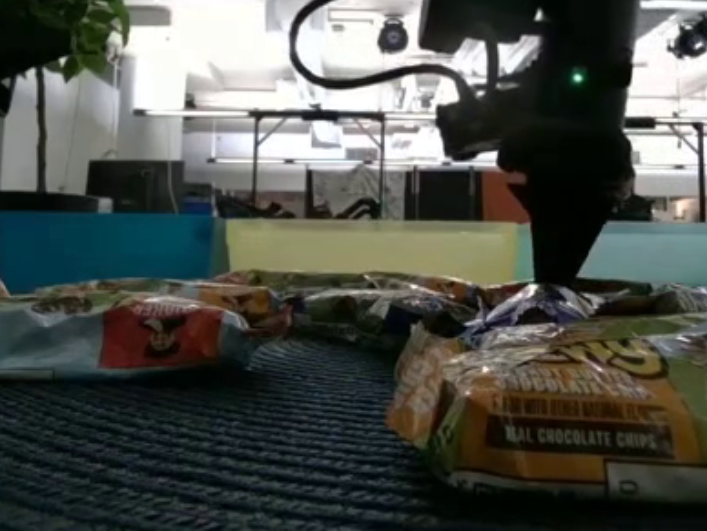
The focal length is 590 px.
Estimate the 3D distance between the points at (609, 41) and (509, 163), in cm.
11.3
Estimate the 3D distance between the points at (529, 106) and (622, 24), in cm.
6.9
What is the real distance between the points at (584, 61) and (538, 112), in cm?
3.8
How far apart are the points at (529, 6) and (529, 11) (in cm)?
0.3
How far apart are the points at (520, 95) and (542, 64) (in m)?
0.022
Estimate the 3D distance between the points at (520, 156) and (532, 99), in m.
0.077
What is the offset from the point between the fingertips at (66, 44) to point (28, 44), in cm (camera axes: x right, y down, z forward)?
-1.9, 0.3, -1.3
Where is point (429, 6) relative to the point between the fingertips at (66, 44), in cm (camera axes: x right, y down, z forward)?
23.9, -0.7, -5.6
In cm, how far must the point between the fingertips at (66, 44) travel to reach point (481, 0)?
27.5
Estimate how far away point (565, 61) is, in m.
0.346
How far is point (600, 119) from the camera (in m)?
0.341
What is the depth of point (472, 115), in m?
0.349
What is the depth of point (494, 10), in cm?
34.5
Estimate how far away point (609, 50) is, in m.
0.340
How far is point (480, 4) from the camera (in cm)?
34.4
